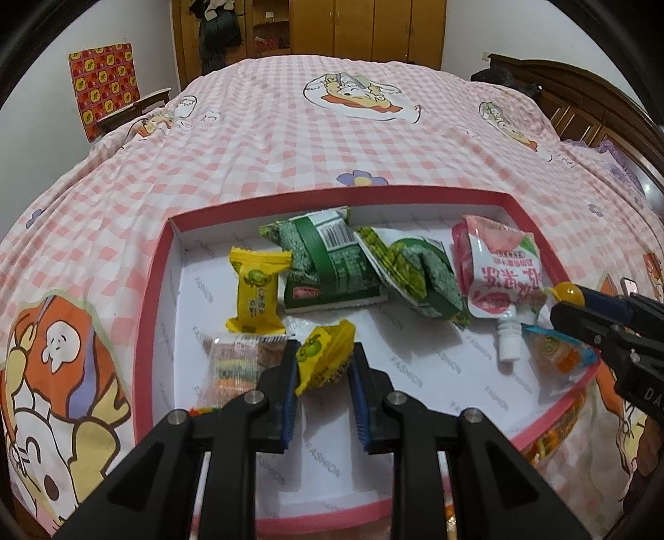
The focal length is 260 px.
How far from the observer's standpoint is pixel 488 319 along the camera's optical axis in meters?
0.14

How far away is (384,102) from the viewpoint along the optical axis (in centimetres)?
49.7

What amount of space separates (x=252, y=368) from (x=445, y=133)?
49.6 centimetres

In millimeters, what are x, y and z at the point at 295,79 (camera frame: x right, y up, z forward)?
(-70, 555, 522)

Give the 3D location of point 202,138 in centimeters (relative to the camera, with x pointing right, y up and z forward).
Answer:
(-18.5, 22.7, 31.8)

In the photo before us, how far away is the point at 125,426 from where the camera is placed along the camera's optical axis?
0.320ft

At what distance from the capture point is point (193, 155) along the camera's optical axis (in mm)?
272

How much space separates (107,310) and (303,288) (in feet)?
0.42

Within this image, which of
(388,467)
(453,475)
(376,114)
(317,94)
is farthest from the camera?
(317,94)

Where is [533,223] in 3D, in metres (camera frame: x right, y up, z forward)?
(0.181, 0.052, 0.156)

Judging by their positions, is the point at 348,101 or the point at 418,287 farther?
the point at 348,101

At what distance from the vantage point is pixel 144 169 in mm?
275

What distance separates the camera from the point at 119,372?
0.10 meters

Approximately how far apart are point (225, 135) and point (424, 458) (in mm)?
416

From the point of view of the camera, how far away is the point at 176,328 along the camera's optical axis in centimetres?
13.3

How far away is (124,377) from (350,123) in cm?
43.9

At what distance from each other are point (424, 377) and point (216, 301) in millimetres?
127

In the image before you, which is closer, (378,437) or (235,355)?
(378,437)

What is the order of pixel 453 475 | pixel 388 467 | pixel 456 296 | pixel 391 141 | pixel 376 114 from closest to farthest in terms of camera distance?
pixel 453 475, pixel 388 467, pixel 456 296, pixel 391 141, pixel 376 114

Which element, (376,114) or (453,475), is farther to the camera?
(376,114)

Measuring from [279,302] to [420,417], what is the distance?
3.87 inches

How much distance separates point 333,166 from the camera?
0.25 m

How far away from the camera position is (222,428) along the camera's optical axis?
0.208 ft
